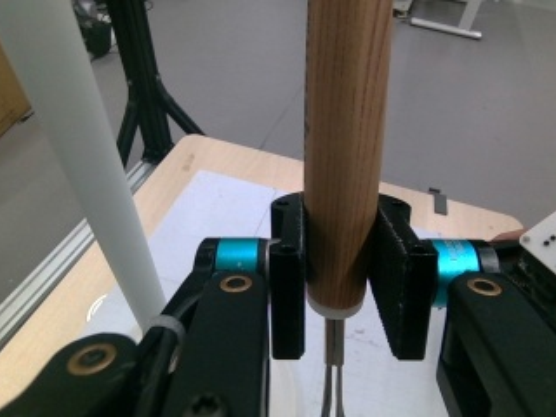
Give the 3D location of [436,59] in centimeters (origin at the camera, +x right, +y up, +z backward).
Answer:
(95.5, 89.2, -220.0)

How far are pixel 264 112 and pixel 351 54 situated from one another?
5.659ft

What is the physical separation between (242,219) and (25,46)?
17.28 inches

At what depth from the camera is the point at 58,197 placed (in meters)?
1.375

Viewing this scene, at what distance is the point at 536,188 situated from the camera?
4.862 ft

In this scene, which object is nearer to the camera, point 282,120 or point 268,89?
point 282,120

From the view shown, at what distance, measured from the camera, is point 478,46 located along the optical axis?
2.358 meters

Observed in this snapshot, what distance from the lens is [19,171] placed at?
4.765 ft

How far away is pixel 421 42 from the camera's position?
234.6cm

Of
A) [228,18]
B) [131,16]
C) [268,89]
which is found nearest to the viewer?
[131,16]

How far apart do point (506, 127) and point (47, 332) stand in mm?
1977

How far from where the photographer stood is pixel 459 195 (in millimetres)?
1440

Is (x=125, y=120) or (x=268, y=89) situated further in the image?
(x=268, y=89)

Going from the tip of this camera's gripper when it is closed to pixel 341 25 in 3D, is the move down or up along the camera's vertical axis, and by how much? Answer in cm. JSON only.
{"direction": "up", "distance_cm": 4.5}

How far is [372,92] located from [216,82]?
6.352 feet

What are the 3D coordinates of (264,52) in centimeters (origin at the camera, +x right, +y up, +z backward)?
(-7.0, 87.6, -213.0)

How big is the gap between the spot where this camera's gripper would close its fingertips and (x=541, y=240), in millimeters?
291

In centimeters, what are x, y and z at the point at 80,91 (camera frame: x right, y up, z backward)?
(-5.7, 3.4, -11.3)

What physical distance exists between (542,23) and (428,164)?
2.168 meters

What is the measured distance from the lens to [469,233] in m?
0.551

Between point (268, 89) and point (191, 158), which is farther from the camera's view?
point (268, 89)

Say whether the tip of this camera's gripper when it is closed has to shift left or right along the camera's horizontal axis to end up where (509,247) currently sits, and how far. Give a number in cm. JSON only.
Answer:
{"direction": "right", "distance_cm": 20.8}

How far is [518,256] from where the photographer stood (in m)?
0.346

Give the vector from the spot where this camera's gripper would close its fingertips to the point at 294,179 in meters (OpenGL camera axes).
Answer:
(0.011, 0.054, -0.496)

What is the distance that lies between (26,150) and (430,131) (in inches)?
67.02

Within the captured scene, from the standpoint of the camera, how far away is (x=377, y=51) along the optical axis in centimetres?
7.7

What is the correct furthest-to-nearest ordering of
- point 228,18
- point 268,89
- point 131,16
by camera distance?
1. point 228,18
2. point 268,89
3. point 131,16
